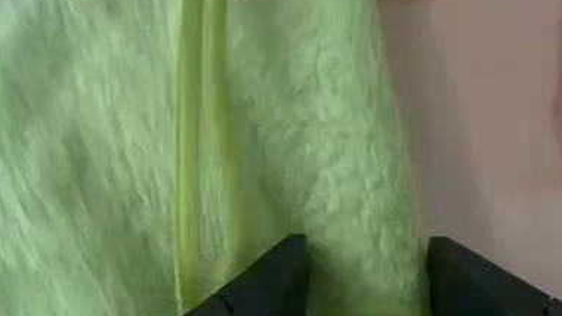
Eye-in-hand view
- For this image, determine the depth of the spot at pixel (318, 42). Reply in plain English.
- The range from the camera to the spot at pixel (318, 42) is 12.3 cm.
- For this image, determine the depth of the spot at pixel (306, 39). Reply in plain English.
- The range from the camera to the spot at pixel (306, 39) is 12.4 cm.
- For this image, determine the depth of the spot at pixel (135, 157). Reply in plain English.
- The range from the camera to the spot at pixel (135, 157) is 12.1 cm.
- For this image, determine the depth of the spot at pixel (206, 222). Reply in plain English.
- The range from the camera to the spot at pixel (206, 222) is 11.2 cm.
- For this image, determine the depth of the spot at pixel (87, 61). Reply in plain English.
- The range from the camera to the spot at pixel (87, 61) is 13.0 cm.
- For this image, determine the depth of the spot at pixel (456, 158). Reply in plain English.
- The range from the camera to the spot at pixel (456, 158) is 12.1 cm.
